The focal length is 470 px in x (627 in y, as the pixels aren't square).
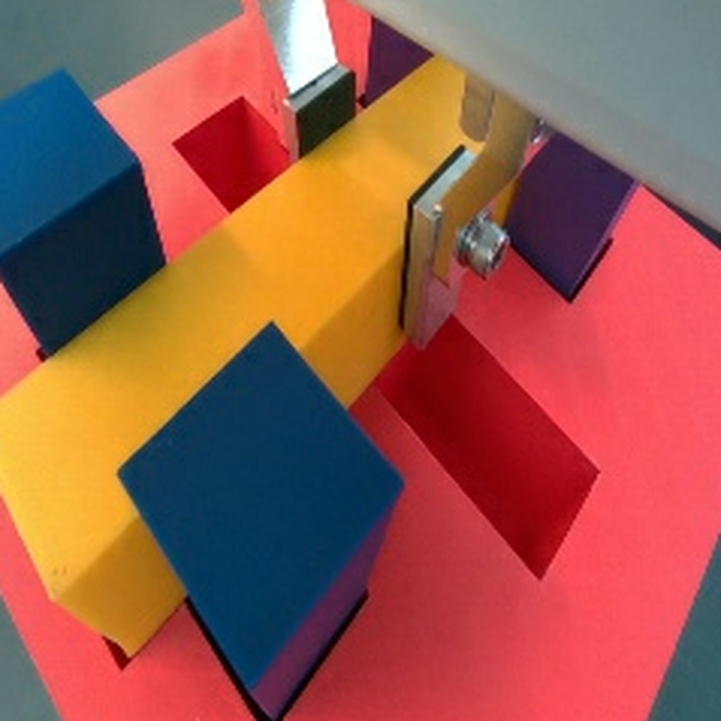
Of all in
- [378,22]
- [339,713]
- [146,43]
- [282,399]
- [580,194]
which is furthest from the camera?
[146,43]

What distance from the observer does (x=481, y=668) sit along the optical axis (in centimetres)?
11.4

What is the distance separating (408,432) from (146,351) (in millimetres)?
72

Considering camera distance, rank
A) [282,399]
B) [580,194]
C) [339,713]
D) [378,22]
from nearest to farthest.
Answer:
[282,399] < [339,713] < [580,194] < [378,22]

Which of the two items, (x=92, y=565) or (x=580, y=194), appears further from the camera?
(x=580, y=194)

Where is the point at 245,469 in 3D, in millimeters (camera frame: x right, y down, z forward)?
(-17, 12, 69)

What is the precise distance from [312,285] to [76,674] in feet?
0.280

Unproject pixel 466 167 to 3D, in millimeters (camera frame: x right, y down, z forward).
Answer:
(25, -35, 114)

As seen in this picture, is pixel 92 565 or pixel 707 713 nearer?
pixel 92 565

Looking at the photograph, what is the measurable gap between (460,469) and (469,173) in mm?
102

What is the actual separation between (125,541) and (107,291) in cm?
4.2

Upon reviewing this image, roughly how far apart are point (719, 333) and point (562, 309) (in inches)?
2.22

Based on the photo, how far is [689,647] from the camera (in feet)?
0.586

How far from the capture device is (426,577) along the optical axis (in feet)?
0.397

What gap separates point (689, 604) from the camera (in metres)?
0.126

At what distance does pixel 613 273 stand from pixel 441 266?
0.092m

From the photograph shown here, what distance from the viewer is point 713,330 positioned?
167 mm

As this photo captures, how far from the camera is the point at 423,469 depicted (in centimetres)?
13.2

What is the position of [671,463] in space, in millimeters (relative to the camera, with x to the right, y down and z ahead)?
(94, 23, 143)

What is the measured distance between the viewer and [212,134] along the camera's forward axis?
0.187 meters

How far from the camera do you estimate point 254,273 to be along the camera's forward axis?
110 mm

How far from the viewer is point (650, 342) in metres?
0.161
